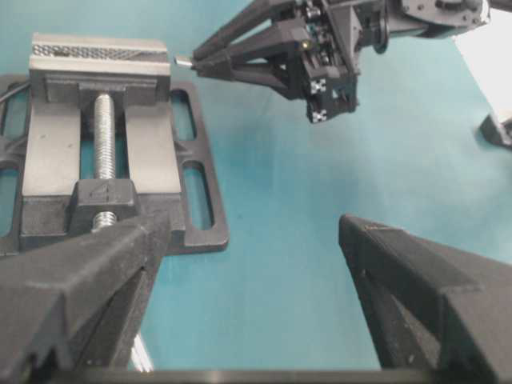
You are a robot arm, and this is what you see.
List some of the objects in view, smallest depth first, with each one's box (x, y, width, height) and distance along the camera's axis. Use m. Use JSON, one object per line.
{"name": "black plastic part", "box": [0, 82, 229, 173], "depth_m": 0.296}
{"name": "gray metal vise", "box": [0, 34, 229, 220], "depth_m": 0.323}

